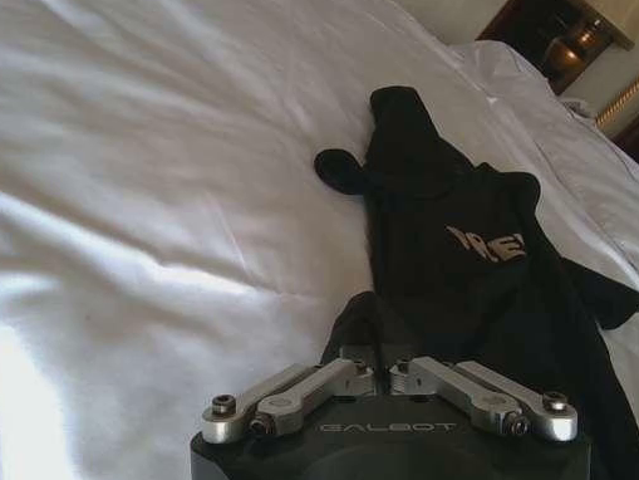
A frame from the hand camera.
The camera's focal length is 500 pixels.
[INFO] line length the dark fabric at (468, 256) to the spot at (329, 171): 21.6 cm
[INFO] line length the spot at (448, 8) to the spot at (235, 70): 344.5 cm
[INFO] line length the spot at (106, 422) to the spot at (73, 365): 2.9 cm
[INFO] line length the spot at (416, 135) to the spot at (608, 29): 233.6 cm
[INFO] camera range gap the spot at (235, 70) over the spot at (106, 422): 28.7 cm
